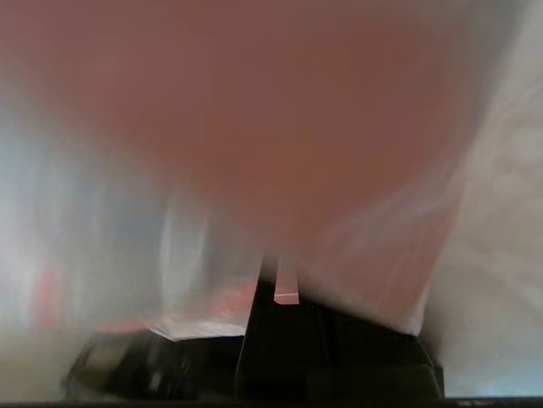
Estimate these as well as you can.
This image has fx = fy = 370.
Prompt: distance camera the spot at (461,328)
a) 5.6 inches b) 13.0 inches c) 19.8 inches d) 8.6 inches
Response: c)

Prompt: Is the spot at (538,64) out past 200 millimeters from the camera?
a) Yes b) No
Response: a)

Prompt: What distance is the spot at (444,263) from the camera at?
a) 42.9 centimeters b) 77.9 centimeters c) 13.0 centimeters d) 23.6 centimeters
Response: a)

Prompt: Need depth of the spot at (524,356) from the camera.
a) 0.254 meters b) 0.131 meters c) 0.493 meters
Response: c)

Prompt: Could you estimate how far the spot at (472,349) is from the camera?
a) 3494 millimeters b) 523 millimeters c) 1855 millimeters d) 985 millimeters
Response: b)

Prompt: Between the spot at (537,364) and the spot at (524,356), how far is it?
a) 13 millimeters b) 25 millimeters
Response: b)

